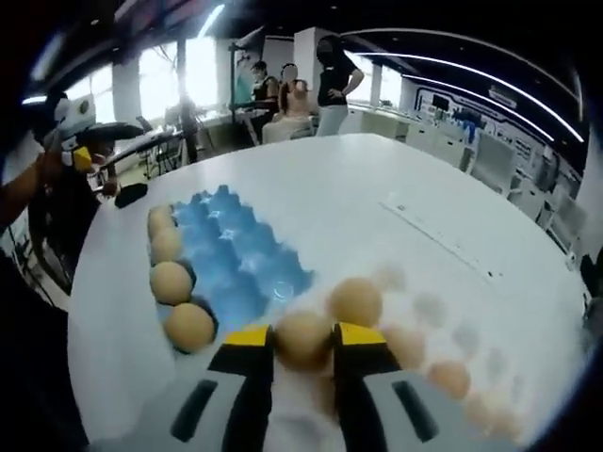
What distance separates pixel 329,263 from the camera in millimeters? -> 229
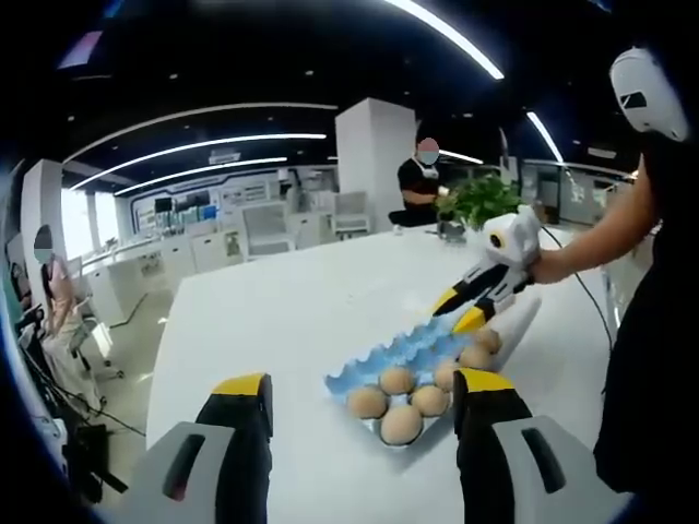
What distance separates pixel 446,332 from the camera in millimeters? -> 351
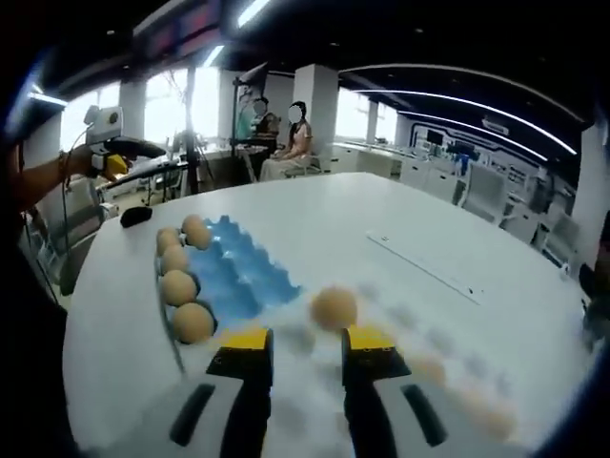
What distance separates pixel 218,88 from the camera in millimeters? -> 3183
